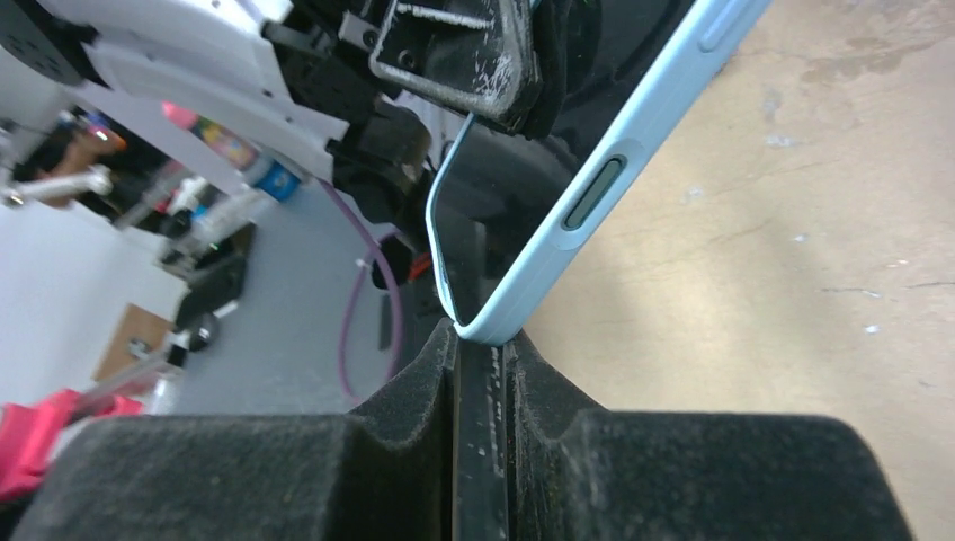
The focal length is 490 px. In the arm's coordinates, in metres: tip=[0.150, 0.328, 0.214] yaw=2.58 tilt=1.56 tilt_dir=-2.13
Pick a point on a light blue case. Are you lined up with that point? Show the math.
Light blue case: pixel (714, 27)
Going straight down, the gripper lands at: (673, 483)
Offset right in the picture ≈ 0.083 m
Offset up in the picture ≈ 0.004 m
Picture right, in the arm's axes = (cos(yaw), sin(yaw)) = (cos(2.58), sin(2.58)) = (-0.846, 0.533)
Picture up, in the arm's axes = (-sin(yaw), cos(yaw)) = (-0.533, -0.846)
Move = offset right · picture right + offset up · picture up = 0.083 · (-0.846, 0.533) + 0.004 · (-0.533, -0.846) = (-0.072, 0.041) m
Target = tip + move = (0.150, 0.328) + (-0.072, 0.041) = (0.078, 0.369) m
Distance to move = √((-0.072)² + 0.041²) = 0.083 m
Lined up (within 0.02 m)? 0.083 ≥ 0.02, so no
